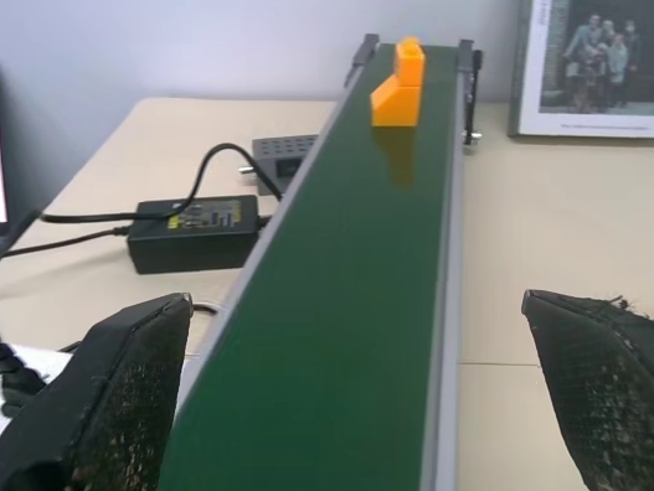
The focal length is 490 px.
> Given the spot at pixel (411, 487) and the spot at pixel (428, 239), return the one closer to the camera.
the spot at pixel (411, 487)
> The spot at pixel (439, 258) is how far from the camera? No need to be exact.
24 centimetres
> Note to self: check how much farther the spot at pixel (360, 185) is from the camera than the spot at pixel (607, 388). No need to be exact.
22 centimetres
